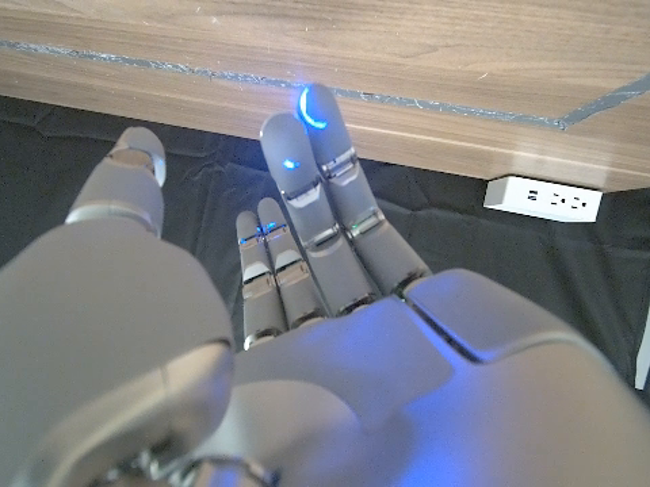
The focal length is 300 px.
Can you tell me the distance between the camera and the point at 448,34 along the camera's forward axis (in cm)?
20.6

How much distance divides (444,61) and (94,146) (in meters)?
0.68

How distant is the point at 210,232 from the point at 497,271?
21.09 inches

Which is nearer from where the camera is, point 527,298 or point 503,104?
point 503,104

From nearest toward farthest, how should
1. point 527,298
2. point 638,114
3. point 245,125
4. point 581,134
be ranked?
1. point 638,114
2. point 581,134
3. point 245,125
4. point 527,298

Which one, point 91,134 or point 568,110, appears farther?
point 91,134

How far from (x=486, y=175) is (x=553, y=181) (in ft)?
0.29

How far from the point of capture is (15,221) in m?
0.60

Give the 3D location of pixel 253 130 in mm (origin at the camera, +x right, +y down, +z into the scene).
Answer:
(-125, -179, 519)

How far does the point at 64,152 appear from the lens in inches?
23.74

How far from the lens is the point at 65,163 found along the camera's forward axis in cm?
60.2

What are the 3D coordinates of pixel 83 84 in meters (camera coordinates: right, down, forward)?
(-0.366, -0.221, 0.435)

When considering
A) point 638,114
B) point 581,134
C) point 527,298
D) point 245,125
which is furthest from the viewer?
point 527,298

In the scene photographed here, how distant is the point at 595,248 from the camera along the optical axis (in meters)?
0.54

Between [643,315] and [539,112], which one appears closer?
[539,112]

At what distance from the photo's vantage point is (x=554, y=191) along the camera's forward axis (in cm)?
49.5

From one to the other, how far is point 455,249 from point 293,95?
39.2 cm

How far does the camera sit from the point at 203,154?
58.8cm

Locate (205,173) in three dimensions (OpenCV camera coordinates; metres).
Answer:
(-0.240, -0.126, 0.586)

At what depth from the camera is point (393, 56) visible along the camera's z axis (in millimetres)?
239

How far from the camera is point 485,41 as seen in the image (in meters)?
0.21

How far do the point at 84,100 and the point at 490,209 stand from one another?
0.75m

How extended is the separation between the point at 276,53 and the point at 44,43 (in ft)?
0.94
